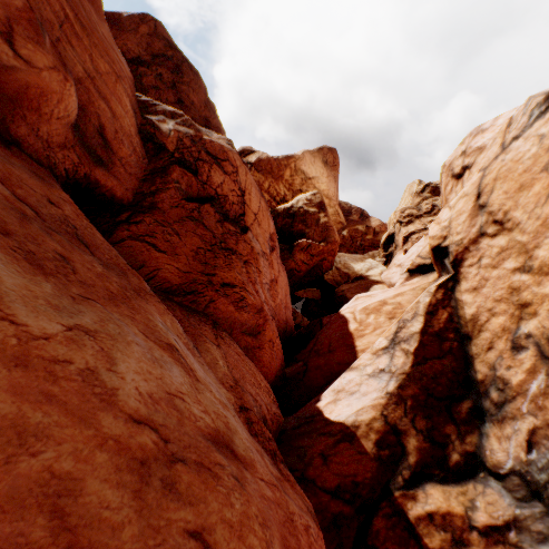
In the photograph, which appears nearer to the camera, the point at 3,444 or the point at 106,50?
the point at 3,444

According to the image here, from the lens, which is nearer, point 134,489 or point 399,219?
point 134,489

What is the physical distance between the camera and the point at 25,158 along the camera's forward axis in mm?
10688

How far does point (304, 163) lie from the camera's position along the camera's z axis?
5615 centimetres

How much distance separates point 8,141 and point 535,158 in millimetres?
16311

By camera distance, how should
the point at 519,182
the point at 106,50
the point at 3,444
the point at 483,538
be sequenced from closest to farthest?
the point at 3,444 < the point at 483,538 < the point at 519,182 < the point at 106,50

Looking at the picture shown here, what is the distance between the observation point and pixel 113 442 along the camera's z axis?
463cm

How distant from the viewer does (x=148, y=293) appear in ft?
30.9

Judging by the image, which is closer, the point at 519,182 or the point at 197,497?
the point at 197,497

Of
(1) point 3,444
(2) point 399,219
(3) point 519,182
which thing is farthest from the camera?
(2) point 399,219

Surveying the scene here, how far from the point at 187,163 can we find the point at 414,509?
18.7m

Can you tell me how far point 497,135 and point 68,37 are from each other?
18426mm

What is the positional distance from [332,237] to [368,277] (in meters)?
6.59

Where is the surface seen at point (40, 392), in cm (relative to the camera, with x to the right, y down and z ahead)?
(-288, 146, 436)

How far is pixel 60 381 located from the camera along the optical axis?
4.66 m

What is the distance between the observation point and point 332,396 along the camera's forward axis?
547 inches

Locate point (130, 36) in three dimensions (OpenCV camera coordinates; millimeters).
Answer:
(-14576, -24086, 37758)

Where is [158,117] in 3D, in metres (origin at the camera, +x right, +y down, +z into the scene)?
(-6.72, -9.06, 21.33)

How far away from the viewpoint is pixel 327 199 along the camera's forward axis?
58.0m

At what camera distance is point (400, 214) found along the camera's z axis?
45985 millimetres

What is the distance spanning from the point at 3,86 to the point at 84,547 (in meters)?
12.2

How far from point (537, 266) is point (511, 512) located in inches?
287

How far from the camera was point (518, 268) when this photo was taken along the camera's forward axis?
11503mm
